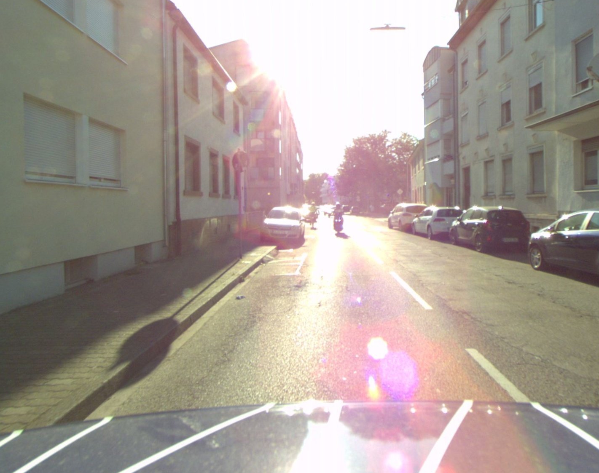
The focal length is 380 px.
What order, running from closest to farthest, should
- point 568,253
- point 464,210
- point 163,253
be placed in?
1. point 568,253
2. point 163,253
3. point 464,210

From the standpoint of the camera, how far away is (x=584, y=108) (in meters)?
11.1

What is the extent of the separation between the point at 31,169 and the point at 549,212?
49.4ft

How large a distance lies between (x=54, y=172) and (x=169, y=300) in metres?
2.83

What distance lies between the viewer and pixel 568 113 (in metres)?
11.9

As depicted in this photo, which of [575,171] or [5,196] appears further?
[575,171]

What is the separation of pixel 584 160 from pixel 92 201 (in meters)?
13.9

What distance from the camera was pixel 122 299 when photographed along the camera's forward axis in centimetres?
709

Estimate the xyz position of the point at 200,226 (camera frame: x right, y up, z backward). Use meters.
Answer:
(-3.22, 0.36, -13.41)

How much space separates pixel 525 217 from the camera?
49.3 ft

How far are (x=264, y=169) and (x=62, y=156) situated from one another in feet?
100

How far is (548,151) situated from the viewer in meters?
13.2

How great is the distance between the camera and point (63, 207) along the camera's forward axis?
684cm

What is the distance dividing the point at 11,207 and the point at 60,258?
1309 mm

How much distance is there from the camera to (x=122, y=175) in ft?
28.8

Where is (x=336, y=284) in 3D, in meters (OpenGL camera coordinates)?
(0.91, -1.08, -8.80)

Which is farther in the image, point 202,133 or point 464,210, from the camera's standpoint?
point 464,210

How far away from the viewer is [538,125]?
45.2 ft

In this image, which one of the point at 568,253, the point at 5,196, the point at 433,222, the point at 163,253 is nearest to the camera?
the point at 5,196

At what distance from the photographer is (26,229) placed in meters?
6.09

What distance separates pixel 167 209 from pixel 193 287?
12.4ft

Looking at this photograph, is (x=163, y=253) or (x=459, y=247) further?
(x=459, y=247)

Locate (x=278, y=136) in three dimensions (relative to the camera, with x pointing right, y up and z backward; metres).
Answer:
(-1.76, 9.70, -36.95)
